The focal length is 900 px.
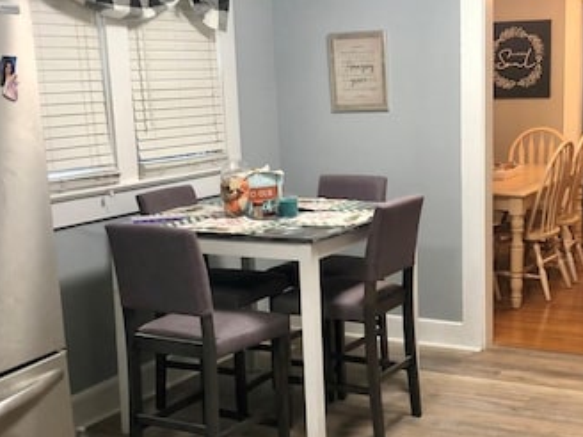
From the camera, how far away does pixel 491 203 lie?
4592mm

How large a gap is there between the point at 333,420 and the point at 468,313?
1.18m

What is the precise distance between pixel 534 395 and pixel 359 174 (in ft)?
4.83

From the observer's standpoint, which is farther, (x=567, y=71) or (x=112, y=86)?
(x=567, y=71)

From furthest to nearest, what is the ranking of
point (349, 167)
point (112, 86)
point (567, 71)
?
point (567, 71), point (349, 167), point (112, 86)

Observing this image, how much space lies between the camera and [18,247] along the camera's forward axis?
2.48 meters

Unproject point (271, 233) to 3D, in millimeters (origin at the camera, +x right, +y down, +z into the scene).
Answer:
(-72, 57, 3294)

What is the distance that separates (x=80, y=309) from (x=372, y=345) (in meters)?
1.28

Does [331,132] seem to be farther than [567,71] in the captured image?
No

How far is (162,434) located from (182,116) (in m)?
1.55

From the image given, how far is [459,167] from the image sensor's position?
456 cm

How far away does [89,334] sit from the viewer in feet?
12.8

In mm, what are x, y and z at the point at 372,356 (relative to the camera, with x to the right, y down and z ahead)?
(314, 535, 3450)

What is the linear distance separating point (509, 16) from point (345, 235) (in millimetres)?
5659

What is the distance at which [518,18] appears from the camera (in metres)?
8.37

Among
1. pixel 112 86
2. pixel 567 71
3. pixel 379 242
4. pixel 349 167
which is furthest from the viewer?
pixel 567 71

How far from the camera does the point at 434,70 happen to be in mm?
4556

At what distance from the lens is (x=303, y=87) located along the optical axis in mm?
4976

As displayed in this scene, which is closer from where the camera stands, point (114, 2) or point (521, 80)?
point (114, 2)

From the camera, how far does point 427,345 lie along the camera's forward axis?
4751 millimetres

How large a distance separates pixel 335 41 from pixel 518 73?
4.12 m

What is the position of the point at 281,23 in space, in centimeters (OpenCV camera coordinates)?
(-5, -105, 498)

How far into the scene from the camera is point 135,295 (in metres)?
3.22
